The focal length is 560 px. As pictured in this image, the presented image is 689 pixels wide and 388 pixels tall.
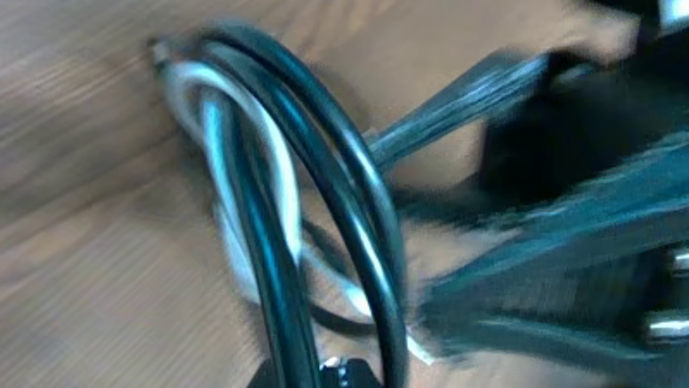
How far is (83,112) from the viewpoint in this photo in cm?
37.7

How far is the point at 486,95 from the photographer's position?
0.19m

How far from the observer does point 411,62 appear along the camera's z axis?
0.56m

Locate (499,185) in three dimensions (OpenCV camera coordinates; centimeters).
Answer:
(5.5, -0.3, 20.3)

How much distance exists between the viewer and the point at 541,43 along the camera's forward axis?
688mm

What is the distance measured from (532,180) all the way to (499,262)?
82mm

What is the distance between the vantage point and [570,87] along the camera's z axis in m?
0.18

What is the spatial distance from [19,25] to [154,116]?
4.48 inches

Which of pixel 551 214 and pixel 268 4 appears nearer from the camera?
pixel 551 214

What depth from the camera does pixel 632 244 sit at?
12.8 cm

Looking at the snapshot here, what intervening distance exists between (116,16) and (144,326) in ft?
0.80

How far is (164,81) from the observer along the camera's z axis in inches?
16.50

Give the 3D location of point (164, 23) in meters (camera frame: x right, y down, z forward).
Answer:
(-0.145, -0.138, 0.444)

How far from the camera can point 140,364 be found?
0.32m

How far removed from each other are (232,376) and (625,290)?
260mm

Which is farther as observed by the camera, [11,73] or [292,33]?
[292,33]

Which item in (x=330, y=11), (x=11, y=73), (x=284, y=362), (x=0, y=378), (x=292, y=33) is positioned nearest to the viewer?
(x=284, y=362)

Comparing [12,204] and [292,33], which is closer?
[12,204]

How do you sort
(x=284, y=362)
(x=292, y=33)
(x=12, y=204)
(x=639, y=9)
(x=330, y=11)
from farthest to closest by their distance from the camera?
(x=330, y=11) → (x=292, y=33) → (x=12, y=204) → (x=639, y=9) → (x=284, y=362)

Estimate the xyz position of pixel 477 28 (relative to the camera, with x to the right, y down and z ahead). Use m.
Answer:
(0.150, -0.188, 0.643)

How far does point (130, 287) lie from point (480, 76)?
251 mm

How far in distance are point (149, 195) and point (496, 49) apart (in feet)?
1.43

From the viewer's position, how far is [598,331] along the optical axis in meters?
0.14
